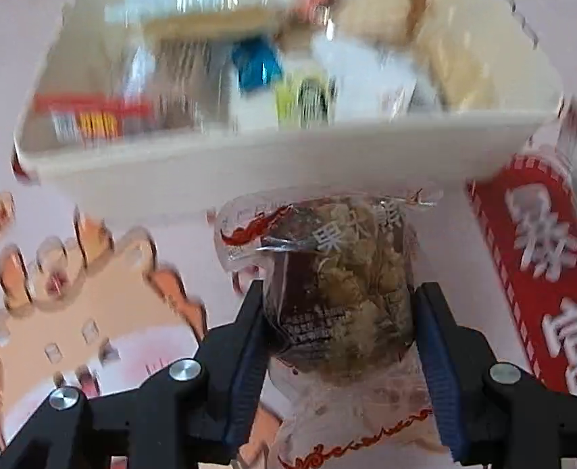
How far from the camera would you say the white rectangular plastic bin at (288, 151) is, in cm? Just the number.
20.4
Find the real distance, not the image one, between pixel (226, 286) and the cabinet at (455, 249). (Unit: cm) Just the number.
not in the image
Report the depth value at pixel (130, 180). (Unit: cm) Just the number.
21.3
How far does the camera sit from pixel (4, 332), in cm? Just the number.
23.6
